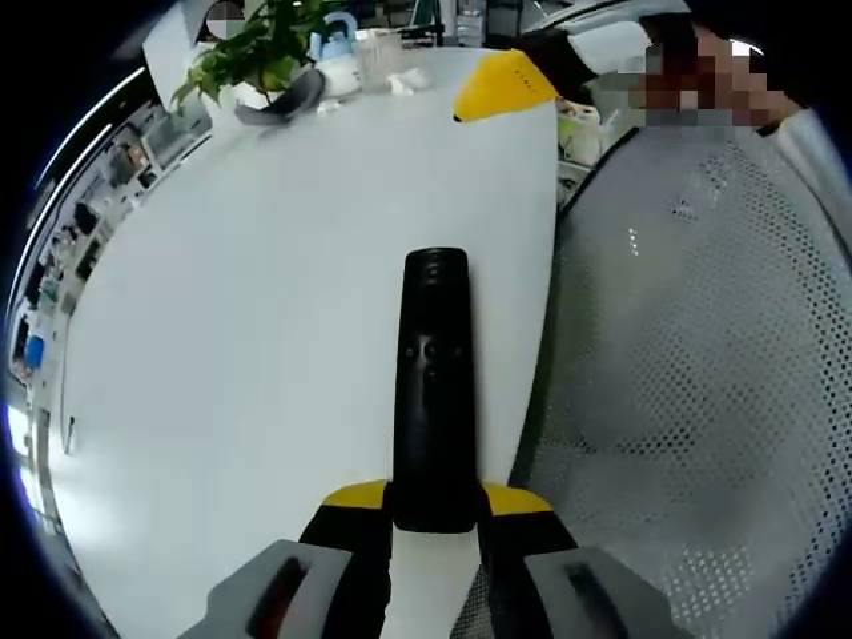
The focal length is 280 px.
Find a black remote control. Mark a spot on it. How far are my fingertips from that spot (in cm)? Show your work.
Where the fingertips would meet: at (435, 451), depth ≈ 12.4 cm
Black remote control: at (435, 493), depth ≈ 10.2 cm
Ahead = object depth - fingertip depth = 10.2 - 12.4 = -2.2 cm
Right of the fingertips ≈ 0.1 cm
Down from the fingertips ≈ 1.0 cm
Straight-line distance = √(ahead² + right² + down²) = √((-2.2)² + 0.1² + 1.0²) = 2.4 cm
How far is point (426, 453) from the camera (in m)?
0.109
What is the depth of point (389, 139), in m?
0.252
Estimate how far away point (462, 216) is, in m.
0.191
